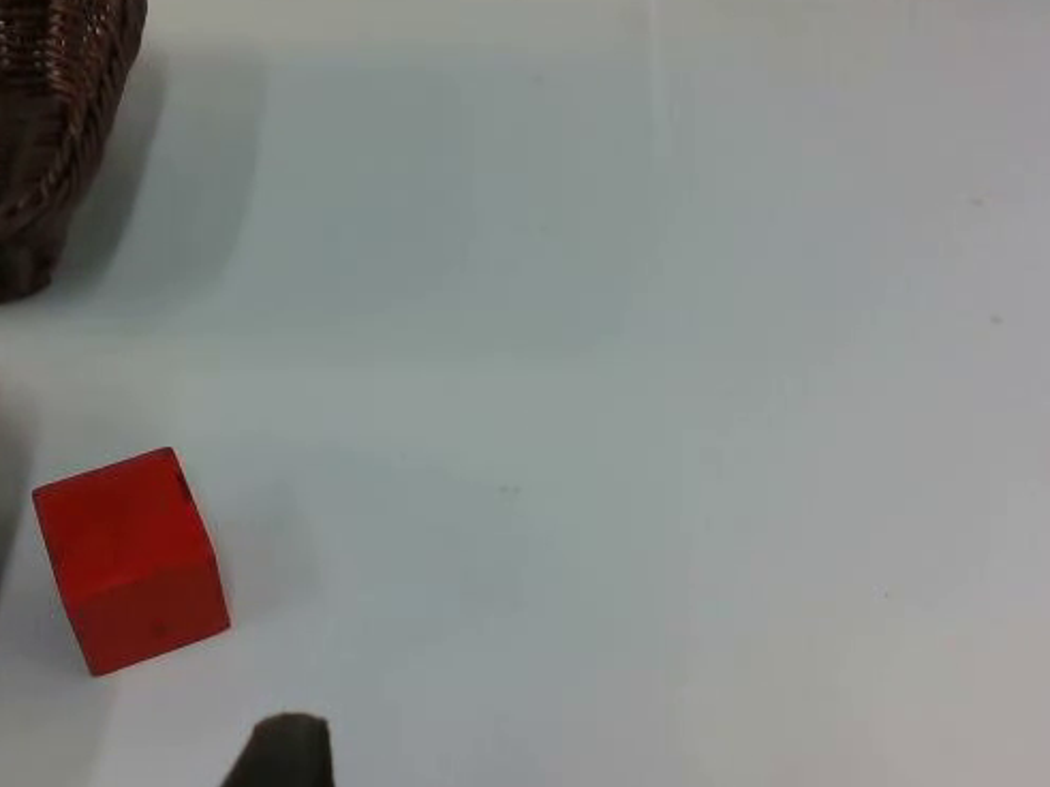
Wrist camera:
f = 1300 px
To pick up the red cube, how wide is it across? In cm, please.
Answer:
~4.8cm
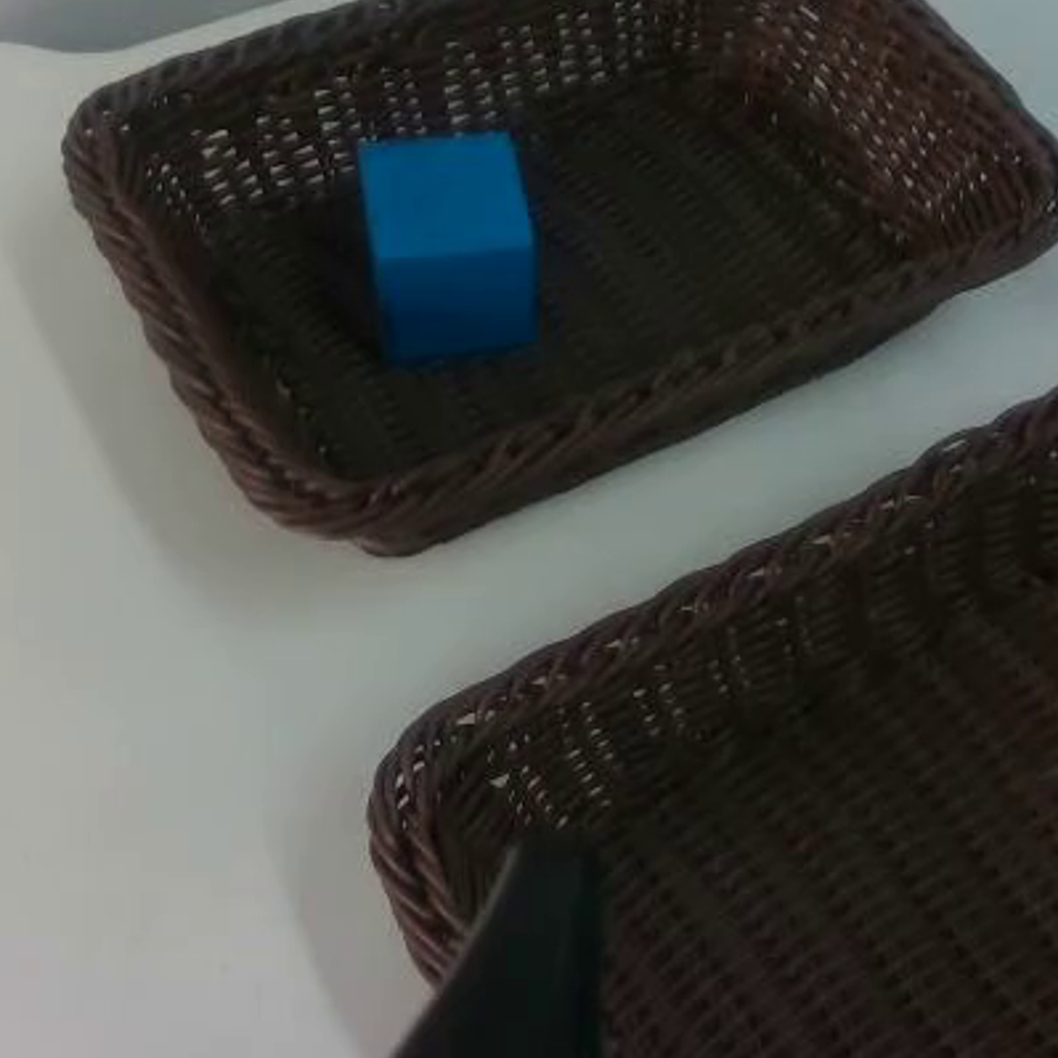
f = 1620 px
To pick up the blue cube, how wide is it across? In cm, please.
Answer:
~5.0cm
